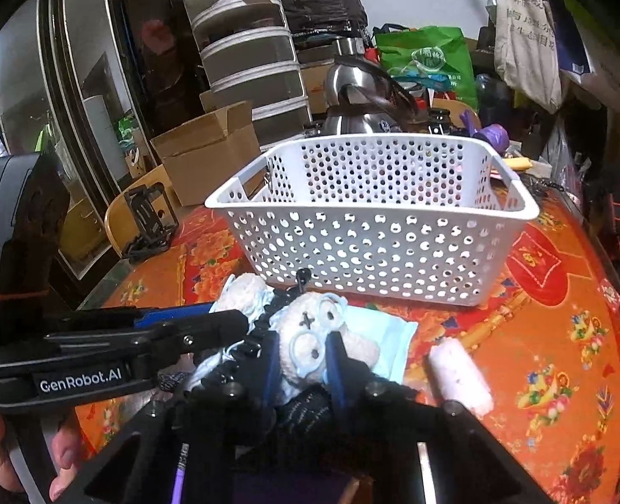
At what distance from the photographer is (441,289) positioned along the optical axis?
0.214 meters

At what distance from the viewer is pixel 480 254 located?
0.173m

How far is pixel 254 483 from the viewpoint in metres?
0.089

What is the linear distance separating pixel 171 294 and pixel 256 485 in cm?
31.8

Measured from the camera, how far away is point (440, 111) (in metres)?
0.547

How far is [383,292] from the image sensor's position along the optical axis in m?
0.246

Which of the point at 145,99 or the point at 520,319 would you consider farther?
the point at 145,99

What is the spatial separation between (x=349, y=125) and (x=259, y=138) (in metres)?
0.280

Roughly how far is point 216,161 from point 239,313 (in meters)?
0.445

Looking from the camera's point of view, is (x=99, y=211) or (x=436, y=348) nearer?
(x=436, y=348)

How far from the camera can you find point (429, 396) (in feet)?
0.567

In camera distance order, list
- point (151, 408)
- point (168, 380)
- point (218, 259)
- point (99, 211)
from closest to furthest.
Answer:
point (151, 408) → point (168, 380) → point (218, 259) → point (99, 211)

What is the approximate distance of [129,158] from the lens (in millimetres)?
1539

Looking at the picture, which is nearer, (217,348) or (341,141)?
(217,348)

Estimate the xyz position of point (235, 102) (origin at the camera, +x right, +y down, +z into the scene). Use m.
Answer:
(-0.174, -0.366, 0.534)

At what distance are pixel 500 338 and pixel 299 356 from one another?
0.689 feet

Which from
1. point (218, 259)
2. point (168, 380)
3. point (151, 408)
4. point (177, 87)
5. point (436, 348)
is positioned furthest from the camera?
point (177, 87)

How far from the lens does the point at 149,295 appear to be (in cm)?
35.3

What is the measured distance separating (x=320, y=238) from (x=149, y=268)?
1.205 feet

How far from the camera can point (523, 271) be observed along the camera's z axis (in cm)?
24.3

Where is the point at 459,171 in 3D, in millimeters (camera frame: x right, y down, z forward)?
(209, -116, 306)

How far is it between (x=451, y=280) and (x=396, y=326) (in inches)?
2.69

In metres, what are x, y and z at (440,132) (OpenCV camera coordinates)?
(0.284, -0.263, 0.468)
